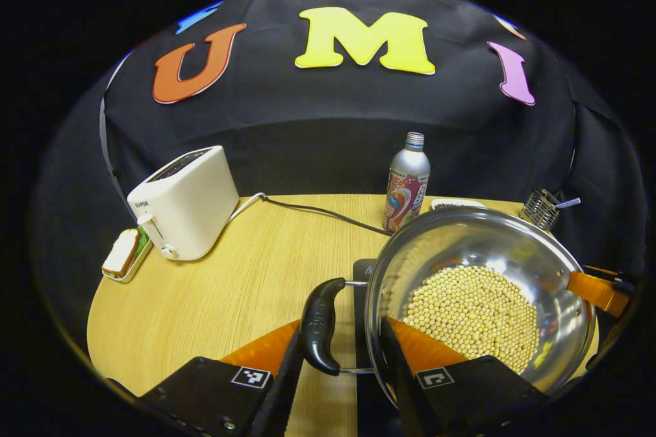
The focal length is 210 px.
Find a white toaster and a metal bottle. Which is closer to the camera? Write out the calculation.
White toaster: at (185, 202), depth ≈ 23.3 cm
Metal bottle: at (406, 186), depth ≈ 27.7 cm
Depths: 23.3 < 27.7
Closer: white toaster
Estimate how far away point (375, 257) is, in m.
0.314
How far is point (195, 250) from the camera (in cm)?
27.1
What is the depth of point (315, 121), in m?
0.428
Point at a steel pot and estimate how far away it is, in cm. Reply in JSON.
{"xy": [494, 245], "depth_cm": 20.9}
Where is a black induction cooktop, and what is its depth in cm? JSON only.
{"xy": [362, 267], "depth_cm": 29.2}
